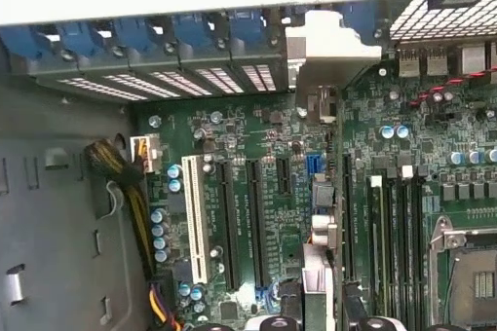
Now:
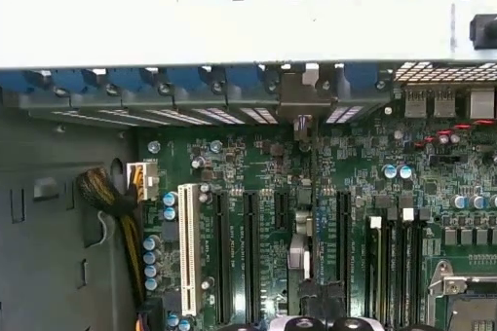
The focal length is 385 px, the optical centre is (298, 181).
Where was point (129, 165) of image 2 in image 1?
[132, 138]
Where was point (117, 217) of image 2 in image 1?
[124, 190]
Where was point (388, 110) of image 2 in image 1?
[382, 71]
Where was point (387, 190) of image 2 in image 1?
[385, 151]
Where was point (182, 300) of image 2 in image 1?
[193, 269]
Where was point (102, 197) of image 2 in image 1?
[111, 166]
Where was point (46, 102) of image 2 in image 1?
[54, 67]
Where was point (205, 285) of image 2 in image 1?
[214, 254]
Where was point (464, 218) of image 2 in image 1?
[460, 174]
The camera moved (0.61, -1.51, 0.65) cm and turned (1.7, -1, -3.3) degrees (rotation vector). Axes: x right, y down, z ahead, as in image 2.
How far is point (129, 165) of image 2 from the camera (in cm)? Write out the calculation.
In image 1: (132, 138)
Lens distortion: small
Without the rotation = (132, 138) rotated by (-1.7, 1, 3.3) degrees = (143, 141)
Parallax in y = 141 - 165 = -24 px
Pixels from centre = 141 - 181 = -40 px
Depth = (focal length * move down - pixels from centre * move ahead) / parallax = (385 * (-1.51) - (-40) * 0.65) / (-24) = (-581.35 - (-26)) / (-24) = -555.35 / (-24) = 23.1 cm
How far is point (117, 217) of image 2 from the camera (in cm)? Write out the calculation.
In image 1: (124, 190)
Lens distortion: small
Without the rotation = (124, 190) rotated by (-1.7, 1, 3.3) degrees = (131, 192)
Parallax in y = 192 - 217 = -25 px
Pixels from centre = 192 - 181 = 11 px
Depth = (focal length * move down - pixels from centre * move ahead) / parallax = (385 * (-1.51) - 11 * 0.65) / (-25) = (-581.35 - 7.15) / (-25) = -588.5 / (-25) = 23.5 cm
